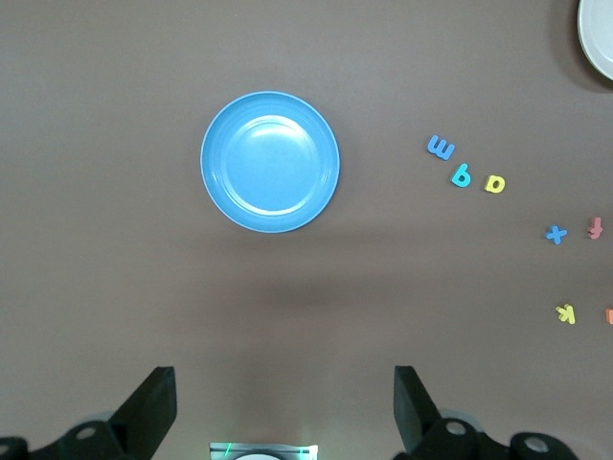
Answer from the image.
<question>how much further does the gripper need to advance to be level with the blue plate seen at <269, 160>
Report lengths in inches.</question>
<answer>15.4 inches</answer>
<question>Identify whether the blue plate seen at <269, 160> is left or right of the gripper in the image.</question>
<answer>left</answer>
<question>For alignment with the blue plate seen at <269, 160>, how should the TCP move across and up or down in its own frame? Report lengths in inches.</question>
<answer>left by 1.9 inches, up by 5.4 inches</answer>
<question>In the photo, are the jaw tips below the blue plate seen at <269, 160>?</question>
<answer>yes</answer>
